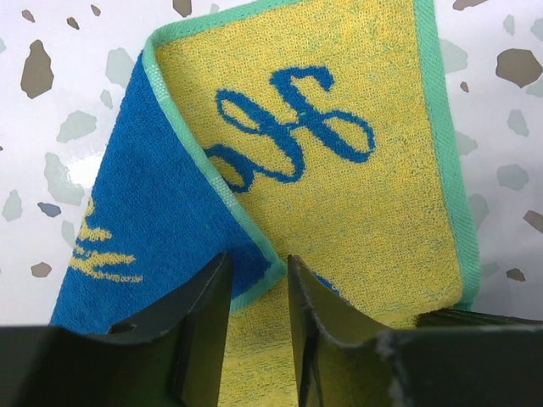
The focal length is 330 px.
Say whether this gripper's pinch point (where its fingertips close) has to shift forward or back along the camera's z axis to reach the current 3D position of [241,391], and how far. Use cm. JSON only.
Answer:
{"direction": "forward", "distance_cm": 2.1}

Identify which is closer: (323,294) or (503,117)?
(323,294)

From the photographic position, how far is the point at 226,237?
147mm

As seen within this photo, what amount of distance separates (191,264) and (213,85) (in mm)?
82

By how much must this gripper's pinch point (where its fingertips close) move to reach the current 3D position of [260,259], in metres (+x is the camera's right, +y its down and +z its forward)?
(0.000, -0.001, 0.002)

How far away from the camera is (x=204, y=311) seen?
0.284 ft

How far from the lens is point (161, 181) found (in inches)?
5.56

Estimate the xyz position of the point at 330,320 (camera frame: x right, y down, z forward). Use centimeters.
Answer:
(1.2, 2.6, 7.6)

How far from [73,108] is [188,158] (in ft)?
0.209

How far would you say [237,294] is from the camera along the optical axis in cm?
15.6

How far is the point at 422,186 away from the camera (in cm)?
15.0

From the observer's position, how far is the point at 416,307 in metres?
0.158

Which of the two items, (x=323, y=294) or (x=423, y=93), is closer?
(x=323, y=294)

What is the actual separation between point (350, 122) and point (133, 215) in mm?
105

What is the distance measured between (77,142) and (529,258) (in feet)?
0.739

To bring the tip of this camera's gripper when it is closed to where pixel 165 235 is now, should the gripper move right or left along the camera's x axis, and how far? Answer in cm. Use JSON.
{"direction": "left", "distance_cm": 4.2}

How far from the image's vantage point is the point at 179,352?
0.210 feet

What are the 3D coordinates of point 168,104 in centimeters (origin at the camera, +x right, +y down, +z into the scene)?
(-4.5, -4.2, 13.5)

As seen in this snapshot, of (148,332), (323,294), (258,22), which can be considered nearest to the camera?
(148,332)

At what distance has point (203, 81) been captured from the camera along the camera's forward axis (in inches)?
5.80

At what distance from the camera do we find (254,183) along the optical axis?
0.501ft

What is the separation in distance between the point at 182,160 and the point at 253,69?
0.051 metres

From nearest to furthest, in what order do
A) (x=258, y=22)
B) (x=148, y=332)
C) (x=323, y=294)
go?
(x=148, y=332) → (x=323, y=294) → (x=258, y=22)

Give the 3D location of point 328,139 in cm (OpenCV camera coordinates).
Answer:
(2.3, -3.0, 15.0)

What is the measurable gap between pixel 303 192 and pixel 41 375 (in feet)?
0.422

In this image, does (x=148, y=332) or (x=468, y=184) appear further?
(x=468, y=184)

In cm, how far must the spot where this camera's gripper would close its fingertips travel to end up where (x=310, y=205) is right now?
3.4
